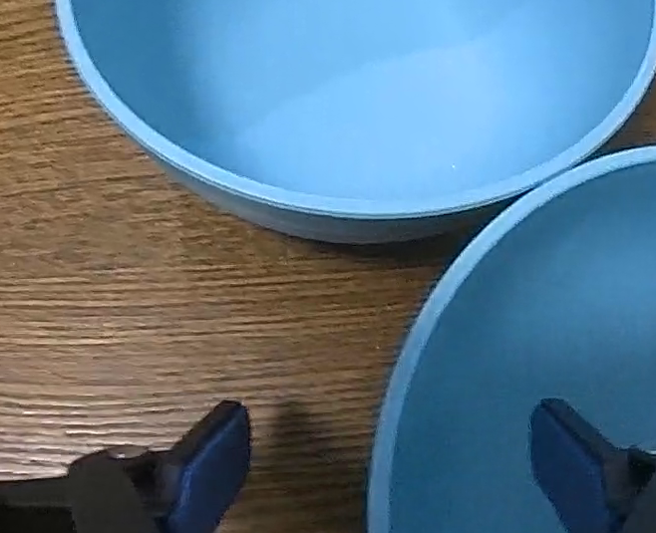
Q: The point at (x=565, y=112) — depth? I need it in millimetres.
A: around 196mm
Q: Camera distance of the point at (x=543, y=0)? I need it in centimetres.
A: around 21.0cm
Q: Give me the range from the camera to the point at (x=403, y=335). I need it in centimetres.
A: around 21.1cm
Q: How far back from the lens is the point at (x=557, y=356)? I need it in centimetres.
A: around 17.7cm
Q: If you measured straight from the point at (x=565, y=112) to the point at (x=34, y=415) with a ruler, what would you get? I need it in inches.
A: around 6.8in
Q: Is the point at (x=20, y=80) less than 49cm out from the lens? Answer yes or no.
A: yes
